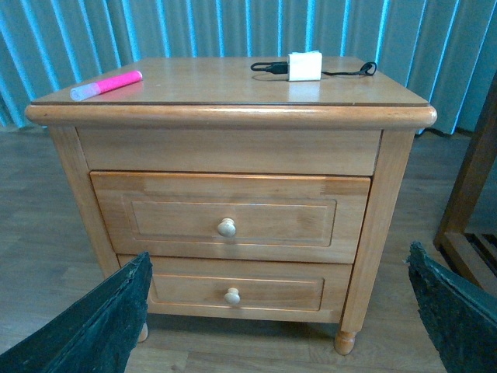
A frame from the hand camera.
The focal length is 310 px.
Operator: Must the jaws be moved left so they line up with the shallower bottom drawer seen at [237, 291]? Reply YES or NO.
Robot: YES
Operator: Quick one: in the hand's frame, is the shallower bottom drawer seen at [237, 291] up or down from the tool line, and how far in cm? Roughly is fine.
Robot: 34 centimetres down
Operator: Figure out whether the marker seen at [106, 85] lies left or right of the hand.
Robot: Left
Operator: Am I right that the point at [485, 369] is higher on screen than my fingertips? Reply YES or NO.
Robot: NO
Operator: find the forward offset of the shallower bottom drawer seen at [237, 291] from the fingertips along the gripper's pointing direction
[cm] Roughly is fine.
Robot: Approximately 29 centimetres
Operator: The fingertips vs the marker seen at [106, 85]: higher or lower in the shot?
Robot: Lower
